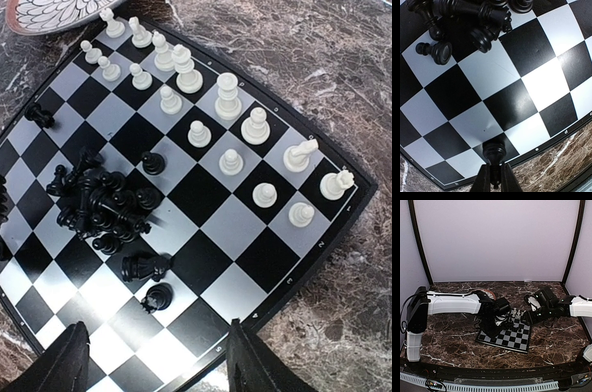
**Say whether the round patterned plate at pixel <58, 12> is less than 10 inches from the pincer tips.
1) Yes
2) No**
2

